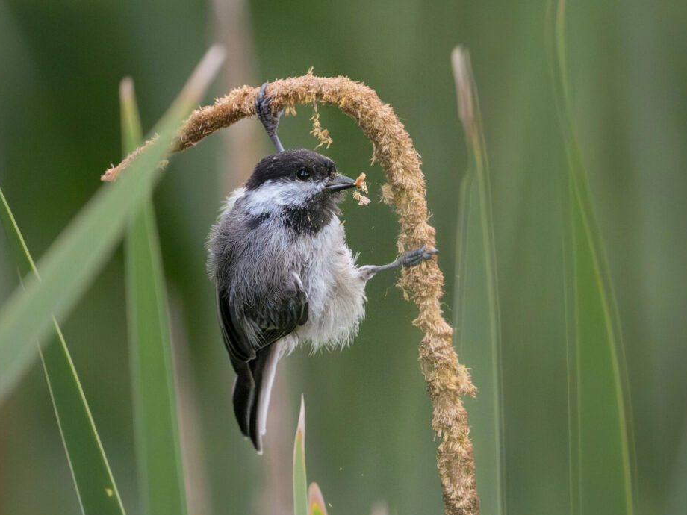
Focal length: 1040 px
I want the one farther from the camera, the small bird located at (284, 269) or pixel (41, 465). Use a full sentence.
Of the small bird located at (284, 269) and pixel (41, 465), the one sitting further away is pixel (41, 465).
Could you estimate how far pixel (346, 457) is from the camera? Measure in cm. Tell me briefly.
The scene depth at pixel (346, 457) is 47 cm.
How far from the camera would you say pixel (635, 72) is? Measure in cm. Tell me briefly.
The image puts pixel (635, 72) at a depth of 51 cm.
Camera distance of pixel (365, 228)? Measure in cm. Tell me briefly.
Along the camera's viewing axis, pixel (365, 228) is 41 cm out.
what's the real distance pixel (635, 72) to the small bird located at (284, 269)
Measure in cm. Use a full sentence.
The 3D distance between pixel (635, 72) and the small bird located at (284, 269) comes to 22 cm.
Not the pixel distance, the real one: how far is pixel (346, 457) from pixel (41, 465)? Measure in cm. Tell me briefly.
The distance of pixel (346, 457) from pixel (41, 465) is about 17 cm.
